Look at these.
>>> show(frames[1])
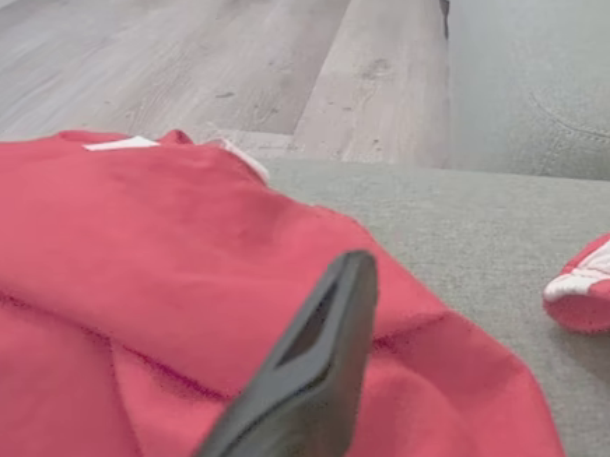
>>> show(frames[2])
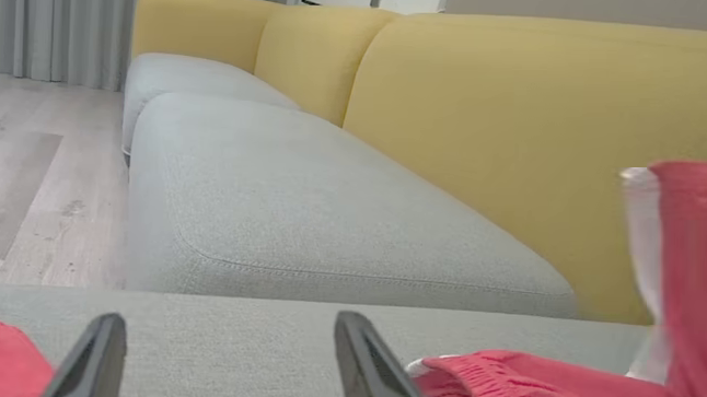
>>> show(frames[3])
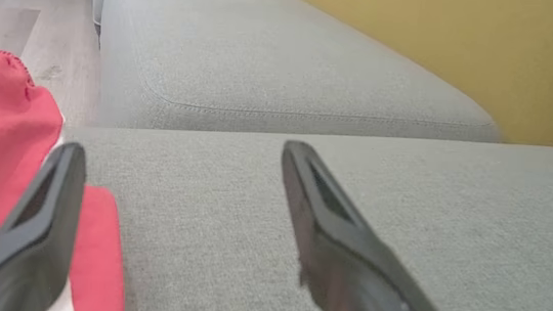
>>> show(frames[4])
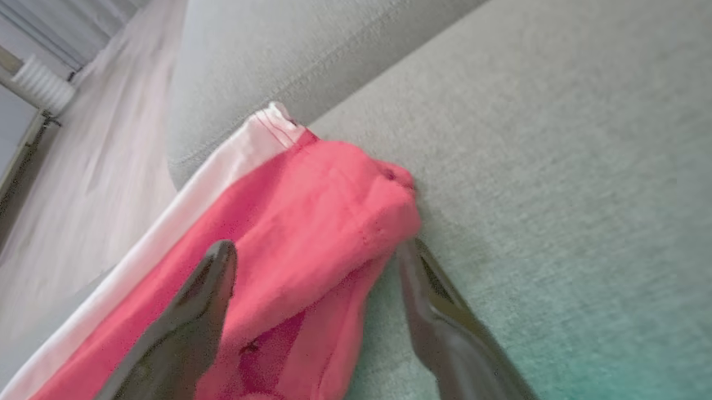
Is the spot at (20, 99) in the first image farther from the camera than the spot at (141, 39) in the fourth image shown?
no
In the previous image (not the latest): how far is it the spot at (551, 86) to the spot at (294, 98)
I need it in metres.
0.396
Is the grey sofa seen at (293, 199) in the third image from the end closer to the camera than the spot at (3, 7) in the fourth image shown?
yes
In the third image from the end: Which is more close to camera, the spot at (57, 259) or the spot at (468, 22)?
spot at (57, 259)
